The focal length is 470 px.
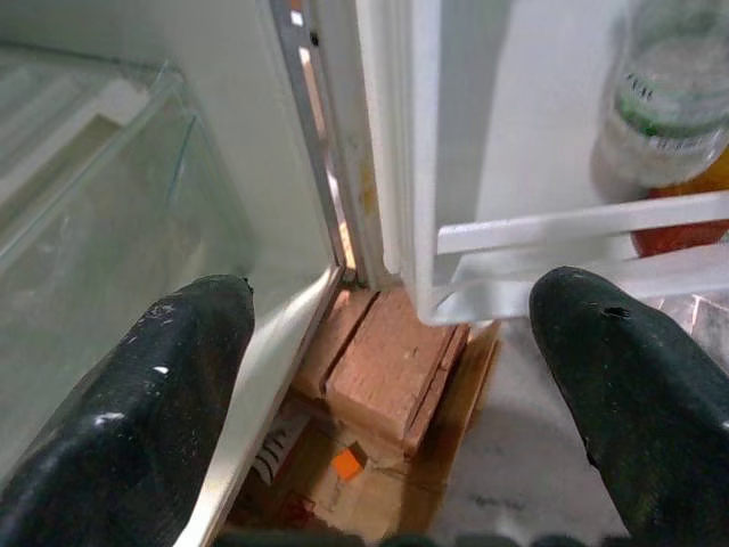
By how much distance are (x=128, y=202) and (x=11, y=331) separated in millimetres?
101

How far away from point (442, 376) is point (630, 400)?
45.2 cm

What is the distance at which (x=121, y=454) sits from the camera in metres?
0.055

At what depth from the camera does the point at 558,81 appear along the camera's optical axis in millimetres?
280

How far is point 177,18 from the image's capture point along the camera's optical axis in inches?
10.82

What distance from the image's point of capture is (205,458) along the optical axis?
76 millimetres

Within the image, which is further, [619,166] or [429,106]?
[619,166]

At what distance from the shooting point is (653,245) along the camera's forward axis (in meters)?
0.322

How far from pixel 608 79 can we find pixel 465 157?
101mm

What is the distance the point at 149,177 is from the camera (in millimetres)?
311

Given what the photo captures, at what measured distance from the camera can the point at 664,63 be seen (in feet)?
0.829

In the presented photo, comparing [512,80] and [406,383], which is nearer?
[512,80]

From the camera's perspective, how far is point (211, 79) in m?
0.307

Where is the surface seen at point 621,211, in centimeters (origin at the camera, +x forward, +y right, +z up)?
(29.0, 15.9, 3.7)

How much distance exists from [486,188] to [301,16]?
0.182 m

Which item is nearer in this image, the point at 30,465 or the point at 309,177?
the point at 30,465

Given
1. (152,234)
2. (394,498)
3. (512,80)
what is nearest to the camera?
(512,80)

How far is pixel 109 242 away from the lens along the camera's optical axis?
11.70 inches

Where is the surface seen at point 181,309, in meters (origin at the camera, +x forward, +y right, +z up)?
(0.073, -0.030, -0.006)

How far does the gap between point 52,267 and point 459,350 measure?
1.437 feet

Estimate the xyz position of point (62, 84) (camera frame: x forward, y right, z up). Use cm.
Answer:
(25.9, -17.6, 10.5)

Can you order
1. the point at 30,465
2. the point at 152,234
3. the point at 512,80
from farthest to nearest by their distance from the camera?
the point at 152,234 → the point at 512,80 → the point at 30,465

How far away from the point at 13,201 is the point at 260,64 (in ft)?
0.516
